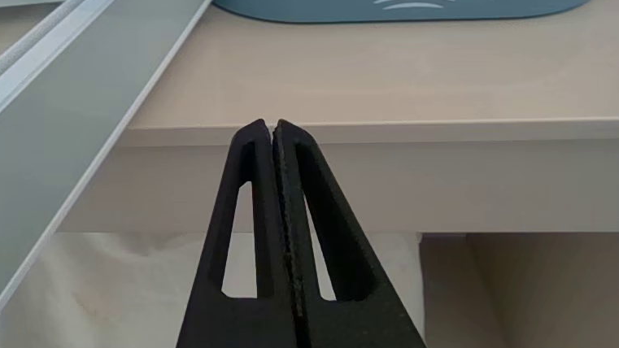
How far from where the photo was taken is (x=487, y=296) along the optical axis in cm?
81.6

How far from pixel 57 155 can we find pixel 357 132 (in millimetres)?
177

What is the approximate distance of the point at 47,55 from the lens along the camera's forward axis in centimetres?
18.4

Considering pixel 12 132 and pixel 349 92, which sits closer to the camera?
pixel 12 132

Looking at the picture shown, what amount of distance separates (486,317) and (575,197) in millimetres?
468

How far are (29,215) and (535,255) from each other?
63.4 centimetres

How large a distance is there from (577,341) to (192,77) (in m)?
0.508

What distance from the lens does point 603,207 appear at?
380 mm

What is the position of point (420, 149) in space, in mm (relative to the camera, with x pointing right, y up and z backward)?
(64, 15, -329)

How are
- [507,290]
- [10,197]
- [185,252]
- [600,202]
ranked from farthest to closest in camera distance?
[507,290] → [185,252] → [600,202] → [10,197]

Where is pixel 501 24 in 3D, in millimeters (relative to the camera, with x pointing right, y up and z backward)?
(138, 110, -410)

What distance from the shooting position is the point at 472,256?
0.863 metres

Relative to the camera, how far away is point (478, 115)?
1.057 ft

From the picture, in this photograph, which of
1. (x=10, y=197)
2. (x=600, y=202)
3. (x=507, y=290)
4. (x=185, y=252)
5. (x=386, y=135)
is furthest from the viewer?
(x=507, y=290)

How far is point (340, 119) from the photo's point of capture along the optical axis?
0.314 m

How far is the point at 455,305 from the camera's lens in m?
0.803

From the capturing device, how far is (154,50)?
291 millimetres

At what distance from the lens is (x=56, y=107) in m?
0.186

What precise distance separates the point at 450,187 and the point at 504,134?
5.0 centimetres

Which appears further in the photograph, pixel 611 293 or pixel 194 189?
pixel 611 293

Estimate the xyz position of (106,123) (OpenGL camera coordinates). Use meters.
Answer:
(-0.093, 0.023, -0.229)

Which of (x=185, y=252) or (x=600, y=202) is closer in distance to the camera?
(x=600, y=202)

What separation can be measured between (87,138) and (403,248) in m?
0.434
